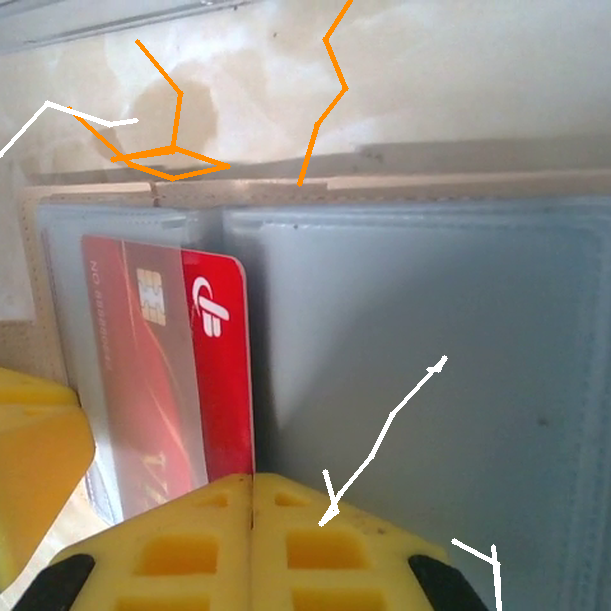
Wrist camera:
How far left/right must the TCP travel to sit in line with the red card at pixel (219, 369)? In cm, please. 0.7 cm to the left
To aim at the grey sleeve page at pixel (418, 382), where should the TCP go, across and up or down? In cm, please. 2.5 cm to the right and 2.8 cm up
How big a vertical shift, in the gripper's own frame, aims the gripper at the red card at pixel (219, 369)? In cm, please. 2.1 cm up
